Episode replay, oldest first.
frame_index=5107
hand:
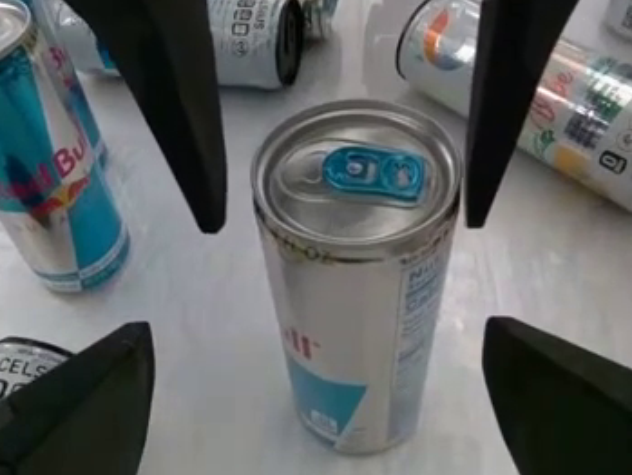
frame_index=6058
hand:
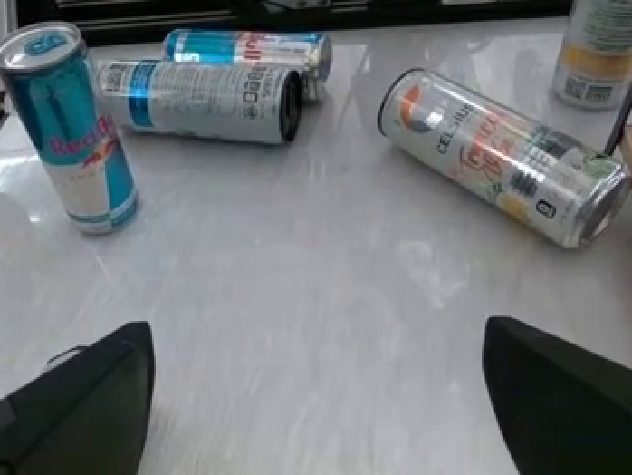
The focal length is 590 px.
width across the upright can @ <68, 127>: 5.0 cm
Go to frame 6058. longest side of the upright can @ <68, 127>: 14.1 cm
